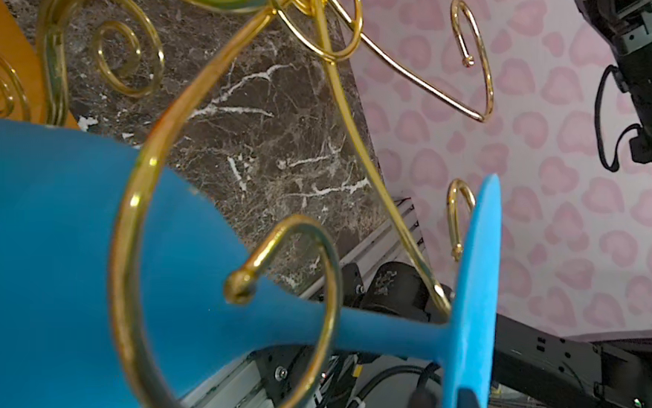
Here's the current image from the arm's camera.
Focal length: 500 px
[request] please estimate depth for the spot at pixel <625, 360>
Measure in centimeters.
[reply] approximately 46.8 cm
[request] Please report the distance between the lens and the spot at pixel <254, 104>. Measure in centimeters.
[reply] approximately 60.5 cm
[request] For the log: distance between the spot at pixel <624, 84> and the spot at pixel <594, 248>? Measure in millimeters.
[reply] approximately 497 mm
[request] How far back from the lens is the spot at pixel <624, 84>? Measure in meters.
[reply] approximately 0.321 m
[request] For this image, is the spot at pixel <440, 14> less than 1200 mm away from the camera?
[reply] yes
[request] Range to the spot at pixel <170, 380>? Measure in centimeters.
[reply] approximately 11.4 cm
